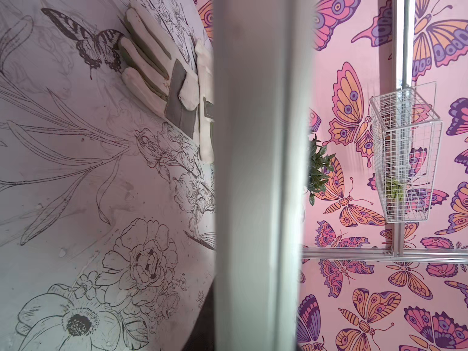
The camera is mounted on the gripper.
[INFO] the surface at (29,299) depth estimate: 0.171 m
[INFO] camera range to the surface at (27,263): 0.172 m
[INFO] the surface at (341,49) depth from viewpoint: 0.455 m
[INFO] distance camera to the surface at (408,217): 0.687 m
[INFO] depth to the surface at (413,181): 0.614 m
